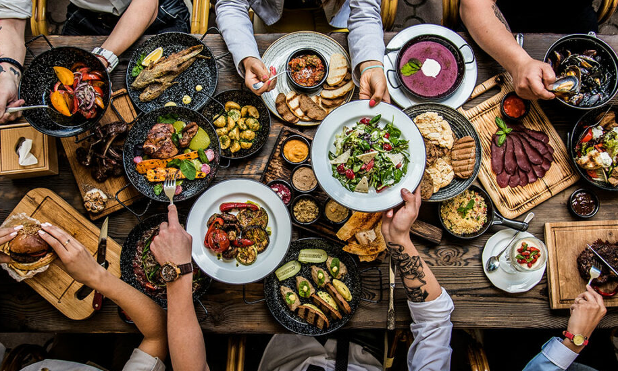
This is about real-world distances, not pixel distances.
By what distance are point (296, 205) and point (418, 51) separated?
1.36 m

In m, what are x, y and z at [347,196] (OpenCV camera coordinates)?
(0.23, 0.06, 2.12)

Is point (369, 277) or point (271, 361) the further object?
point (271, 361)

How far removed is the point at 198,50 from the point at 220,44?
0.64 ft

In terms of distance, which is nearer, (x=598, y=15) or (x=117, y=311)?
(x=117, y=311)

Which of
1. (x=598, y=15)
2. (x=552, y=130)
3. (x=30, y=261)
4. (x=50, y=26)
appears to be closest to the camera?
(x=30, y=261)

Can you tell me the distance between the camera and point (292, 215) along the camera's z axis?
2.35 metres

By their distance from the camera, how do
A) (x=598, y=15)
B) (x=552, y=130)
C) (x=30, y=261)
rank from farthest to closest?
(x=598, y=15) > (x=552, y=130) > (x=30, y=261)

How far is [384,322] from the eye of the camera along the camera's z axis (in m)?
2.35

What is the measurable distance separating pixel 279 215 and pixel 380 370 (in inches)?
62.5

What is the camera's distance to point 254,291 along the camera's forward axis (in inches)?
92.4

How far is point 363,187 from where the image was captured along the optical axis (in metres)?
2.11

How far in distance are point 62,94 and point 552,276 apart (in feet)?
10.8

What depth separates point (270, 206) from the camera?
2.24 m

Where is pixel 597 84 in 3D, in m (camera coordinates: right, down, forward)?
(1.91, -0.67, 2.38)

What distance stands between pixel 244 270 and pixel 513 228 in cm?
178

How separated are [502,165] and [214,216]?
1.92m

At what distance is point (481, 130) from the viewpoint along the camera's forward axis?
8.09 ft

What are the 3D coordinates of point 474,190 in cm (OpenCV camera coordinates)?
(110, 4, 239)

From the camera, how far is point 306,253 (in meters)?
2.36

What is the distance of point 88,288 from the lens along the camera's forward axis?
88.5 inches

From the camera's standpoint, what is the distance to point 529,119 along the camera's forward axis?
2.50 m

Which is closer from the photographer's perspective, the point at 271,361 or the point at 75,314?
the point at 75,314
